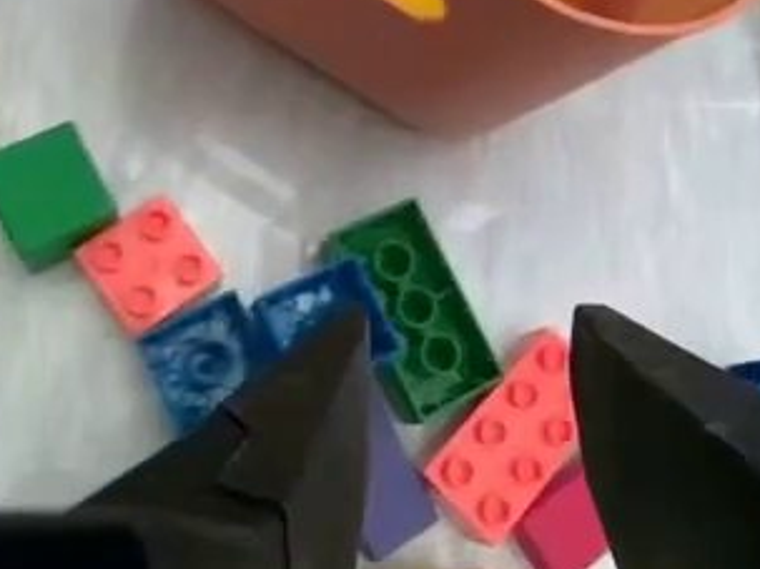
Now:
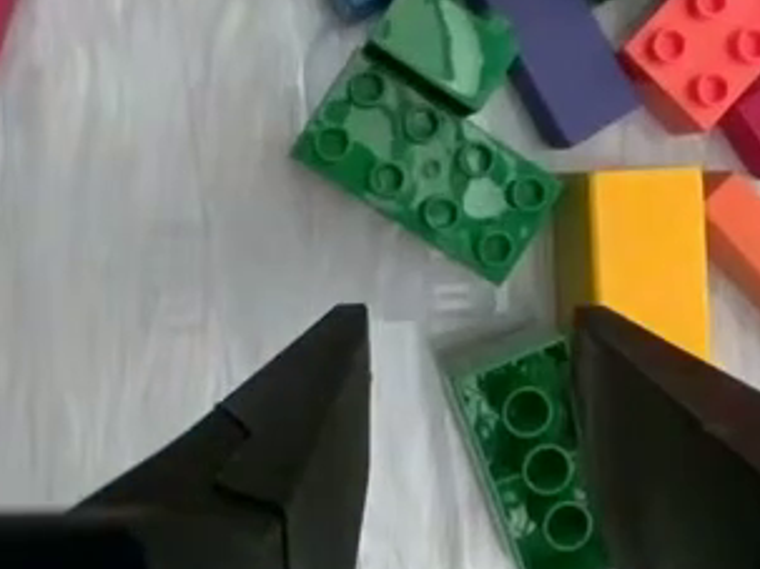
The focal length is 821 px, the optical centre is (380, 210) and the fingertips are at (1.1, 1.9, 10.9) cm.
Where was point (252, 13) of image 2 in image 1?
[92, 419]
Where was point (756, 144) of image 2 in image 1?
[539, 554]
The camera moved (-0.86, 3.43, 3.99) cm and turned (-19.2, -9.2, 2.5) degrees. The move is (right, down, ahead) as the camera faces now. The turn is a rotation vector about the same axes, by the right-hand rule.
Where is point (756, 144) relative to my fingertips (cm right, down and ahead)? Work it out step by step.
Same point in image 1: (539, 554)
Lens distortion: small
With the camera's turn undone = (539, 554) rotated by (19.2, 9.2, -2.5) degrees = (673, 259)
Shift in y = 259 - 144 = 115 px
Pixels from centre = 259 - 210 = 49 px
Depth = (focal length * move down - pixels from centre * move ahead) / shift = (821 * 3.43 - 49 * 3.99) / 115 = (2816.03 - 195.51) / 115 = 2620.52 / 115 = 22.8 cm
Right of the camera = (x - centre x) * depth / focal length = (756 - 380) * 22.8 / 821 = 10.4 cm
Down from the camera = (y - centre y) * depth / focal length = (144 - 210) * 22.8 / 821 = -1.8 cm
From the fingertips = (right, down, depth) - fingertips = (10.4, -1.8, 22.8) - (1.1, 1.9, 10.9) = (9.3, -3.7, 11.9) cm
Would closing now pinch that exact spot? no
